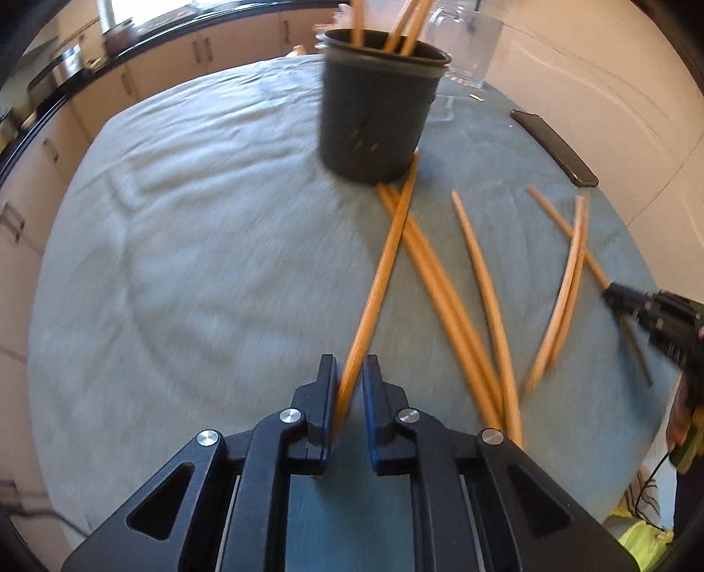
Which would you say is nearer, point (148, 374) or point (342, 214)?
point (148, 374)

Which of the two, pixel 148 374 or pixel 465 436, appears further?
pixel 148 374

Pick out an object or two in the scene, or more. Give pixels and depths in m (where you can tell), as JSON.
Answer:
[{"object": "grey-green tablecloth", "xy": [175, 246], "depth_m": 0.149}, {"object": "dark countertop", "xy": [131, 48]}, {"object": "clear glass jar", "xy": [471, 39]}, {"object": "dark round holder", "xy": [378, 110], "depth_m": 0.126}, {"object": "black phone", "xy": [554, 147], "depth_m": 0.257}]

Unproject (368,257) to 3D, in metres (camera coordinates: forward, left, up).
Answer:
(0.156, -0.011, 0.021)

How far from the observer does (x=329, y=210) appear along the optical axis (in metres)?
0.169

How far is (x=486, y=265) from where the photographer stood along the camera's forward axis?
0.162 m

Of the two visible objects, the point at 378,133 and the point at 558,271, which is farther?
the point at 558,271

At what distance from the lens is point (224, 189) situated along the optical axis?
17.1 centimetres

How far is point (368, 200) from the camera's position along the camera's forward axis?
6.92 inches

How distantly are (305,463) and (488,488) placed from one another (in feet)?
0.169

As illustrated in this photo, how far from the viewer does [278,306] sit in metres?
0.138

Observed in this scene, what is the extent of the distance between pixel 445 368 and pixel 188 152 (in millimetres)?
266

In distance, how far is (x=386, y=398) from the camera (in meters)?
0.088

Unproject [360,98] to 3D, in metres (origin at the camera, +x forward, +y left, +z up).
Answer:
(0.121, -0.006, 0.107)

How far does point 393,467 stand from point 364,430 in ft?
0.171

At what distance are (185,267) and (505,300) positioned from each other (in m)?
0.201

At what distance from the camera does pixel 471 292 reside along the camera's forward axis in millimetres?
152

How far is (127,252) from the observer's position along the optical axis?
5.65 inches
